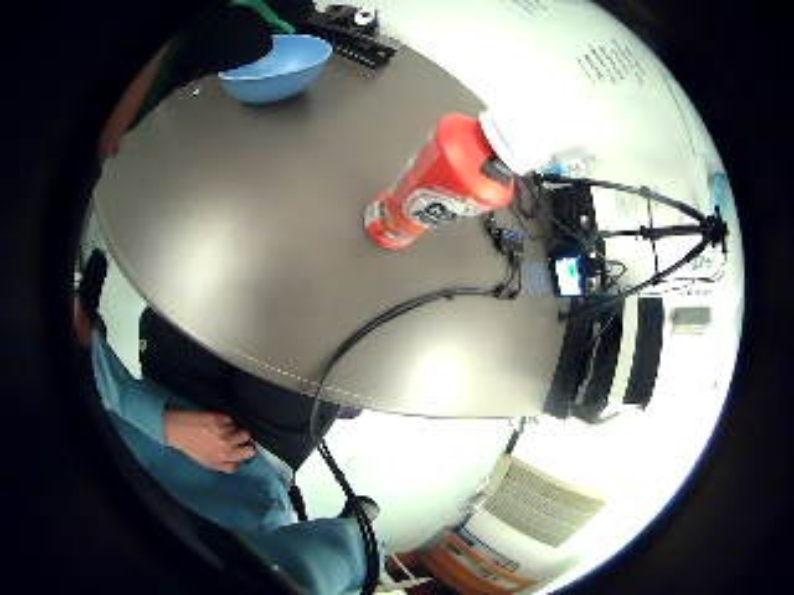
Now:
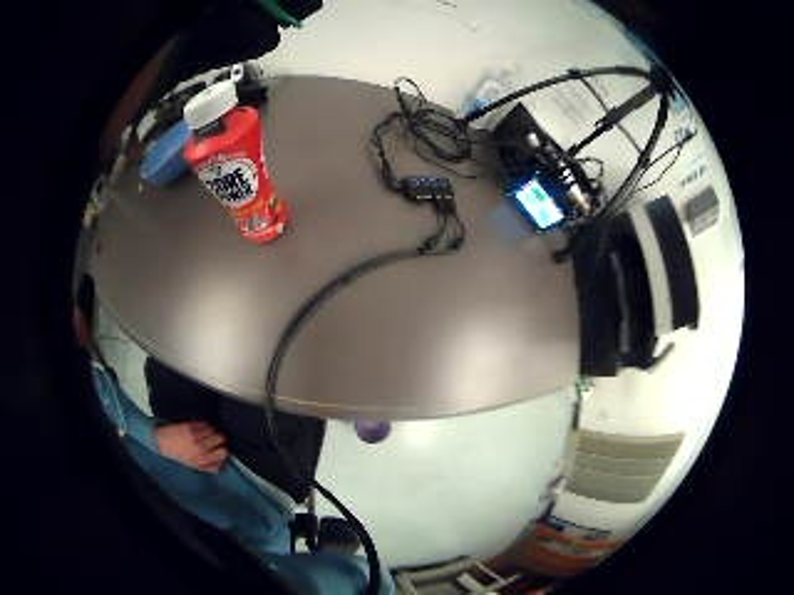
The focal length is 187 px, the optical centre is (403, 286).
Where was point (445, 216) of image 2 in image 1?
[513, 270]
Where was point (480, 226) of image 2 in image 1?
[527, 283]
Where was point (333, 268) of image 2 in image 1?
[440, 292]
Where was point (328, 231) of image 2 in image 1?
[442, 255]
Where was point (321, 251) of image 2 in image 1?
[434, 272]
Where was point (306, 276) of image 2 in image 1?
[419, 292]
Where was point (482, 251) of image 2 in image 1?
[524, 303]
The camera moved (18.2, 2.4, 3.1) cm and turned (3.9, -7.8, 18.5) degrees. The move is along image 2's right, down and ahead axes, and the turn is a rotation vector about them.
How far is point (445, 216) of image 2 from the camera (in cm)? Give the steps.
Same point in image 1: (513, 270)
Lens distortion: too large to triangulate
Depth by eye: about 28.6 cm
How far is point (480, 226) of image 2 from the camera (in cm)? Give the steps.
Same point in image 1: (527, 283)
Lens distortion: too large to triangulate
Depth by eye: about 30.8 cm
